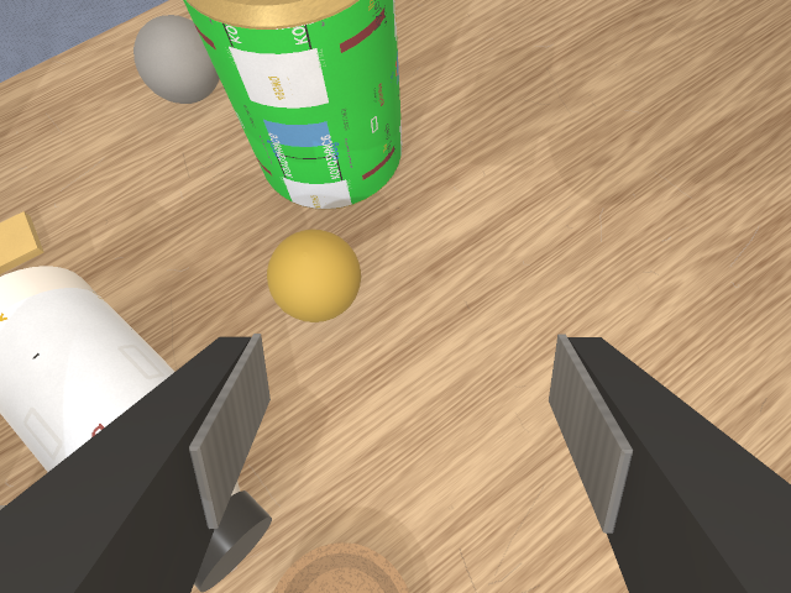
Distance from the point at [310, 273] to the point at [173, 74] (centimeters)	14.1
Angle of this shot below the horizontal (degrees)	67
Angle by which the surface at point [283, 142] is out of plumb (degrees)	0
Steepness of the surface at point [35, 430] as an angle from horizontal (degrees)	35
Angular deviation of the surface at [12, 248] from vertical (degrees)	90
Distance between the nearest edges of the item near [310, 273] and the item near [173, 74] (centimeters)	11.0
